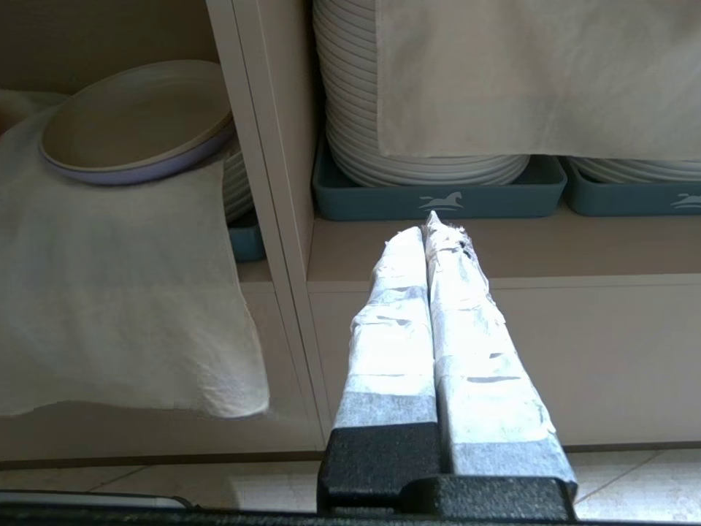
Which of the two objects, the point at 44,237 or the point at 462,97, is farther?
the point at 44,237

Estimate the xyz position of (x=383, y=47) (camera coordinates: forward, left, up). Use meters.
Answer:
(0.377, -0.027, 0.173)

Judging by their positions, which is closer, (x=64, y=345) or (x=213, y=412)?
(x=64, y=345)

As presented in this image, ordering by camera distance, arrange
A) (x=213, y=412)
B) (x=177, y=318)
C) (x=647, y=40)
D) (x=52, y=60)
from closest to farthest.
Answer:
1. (x=647, y=40)
2. (x=177, y=318)
3. (x=213, y=412)
4. (x=52, y=60)

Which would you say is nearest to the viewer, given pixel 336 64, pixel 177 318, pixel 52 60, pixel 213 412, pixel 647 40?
pixel 647 40

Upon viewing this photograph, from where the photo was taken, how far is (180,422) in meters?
0.63

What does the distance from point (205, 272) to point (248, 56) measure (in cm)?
20.8

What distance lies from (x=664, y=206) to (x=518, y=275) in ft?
0.60

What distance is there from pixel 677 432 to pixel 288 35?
2.345ft

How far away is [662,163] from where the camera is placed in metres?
0.43

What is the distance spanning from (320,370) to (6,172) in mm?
360

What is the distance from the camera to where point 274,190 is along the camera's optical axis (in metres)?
0.37

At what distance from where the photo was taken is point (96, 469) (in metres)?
0.74

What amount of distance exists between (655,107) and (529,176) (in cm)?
12.3

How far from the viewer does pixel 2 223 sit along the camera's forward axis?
1.452 feet

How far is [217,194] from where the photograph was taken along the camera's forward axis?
0.43 meters

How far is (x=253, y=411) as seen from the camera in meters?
0.52

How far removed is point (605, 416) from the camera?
0.59 meters

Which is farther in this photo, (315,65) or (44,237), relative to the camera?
(315,65)

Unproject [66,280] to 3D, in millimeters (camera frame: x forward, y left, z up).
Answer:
(445, 256, -16)

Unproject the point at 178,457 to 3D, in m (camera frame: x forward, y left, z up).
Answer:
(0.713, 0.252, -0.287)

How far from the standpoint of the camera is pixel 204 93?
51.7cm

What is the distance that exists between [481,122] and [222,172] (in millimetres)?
236
